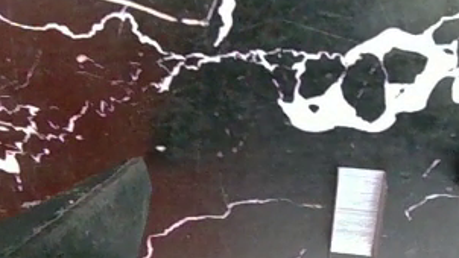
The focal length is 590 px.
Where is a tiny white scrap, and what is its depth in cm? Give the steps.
Pixel: (359, 202)
Edge pixels: (335, 209), (380, 214)
Apparent size = sqrt((380 - 335)^2 + (214 - 209)^2) = 45 px
Actual size: about 1.2 cm
Depth = focal length * actual size / apparent size = 590 * 1.2 / 45 = 15.7 cm
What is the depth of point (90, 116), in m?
0.15
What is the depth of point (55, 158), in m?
0.16
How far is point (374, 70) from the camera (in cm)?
14.3
